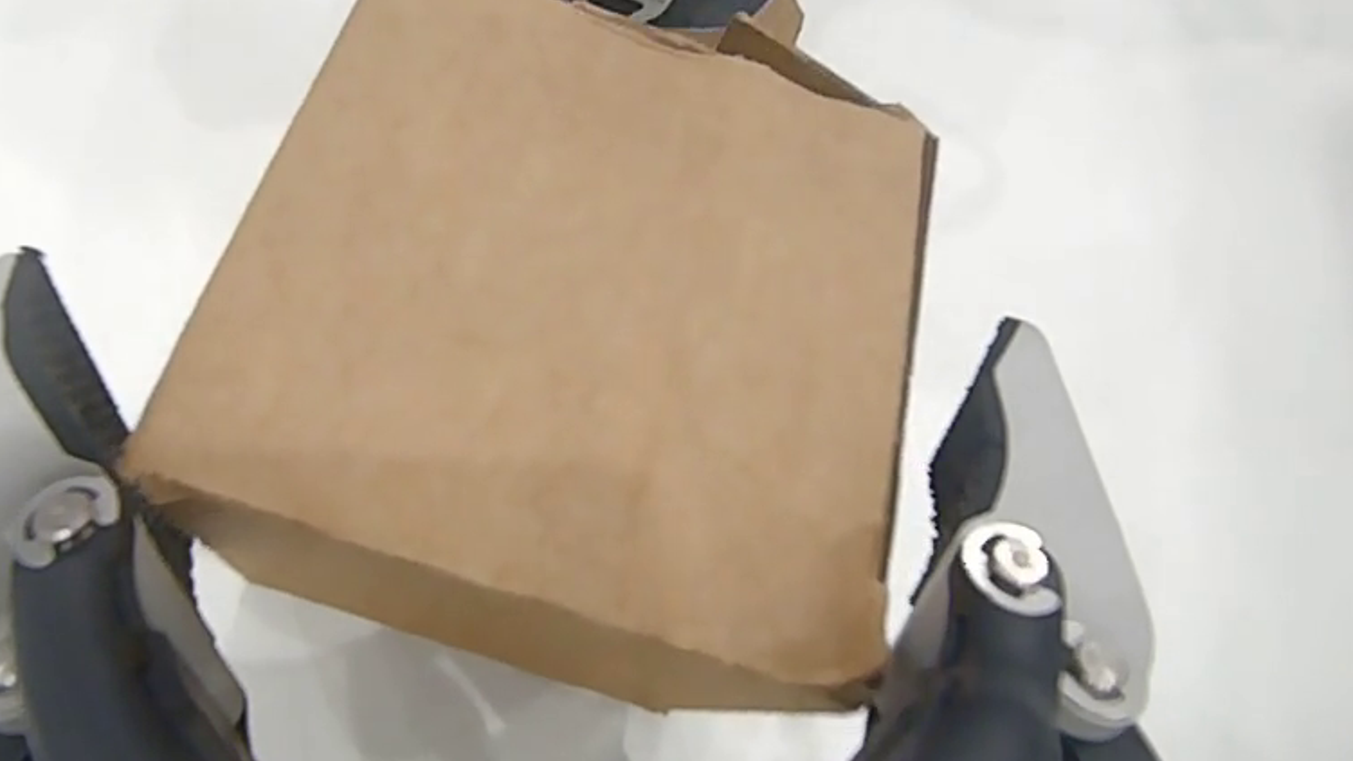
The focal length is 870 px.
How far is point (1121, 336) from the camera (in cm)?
21.3
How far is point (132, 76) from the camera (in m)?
0.194
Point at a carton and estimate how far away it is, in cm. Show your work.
Location: (550, 336)
Endpoints: (241, 220), (895, 464)
Apparent size = √((895 − 241)² + (464 − 220)²) = 698 px
Physical size ≈ 7.9 cm
Distance from the camera = focal length × physical size ÷ apparent size = 870 × 7.9 ÷ 698 = 9.8 cm
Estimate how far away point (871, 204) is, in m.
0.114
